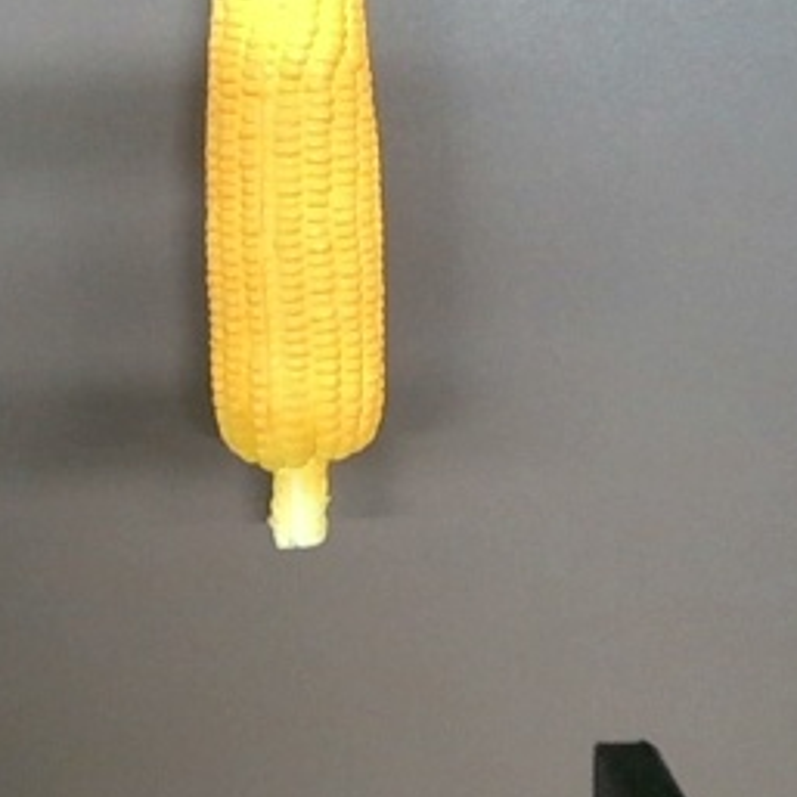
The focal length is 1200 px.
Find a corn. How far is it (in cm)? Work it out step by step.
Location: (293, 125)
Opposite edges: (205, 177), (378, 172)
Apparent span = sqrt((378 - 205)^2 + (177 - 172)^2) = 173 px
Physical span: about 4.8 cm
Depth = focal length * physical span / apparent span = 1200 * 4.8 / 173 = 33.3 cm
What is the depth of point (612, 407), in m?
0.381
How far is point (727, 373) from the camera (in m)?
0.377
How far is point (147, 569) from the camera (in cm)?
39.8
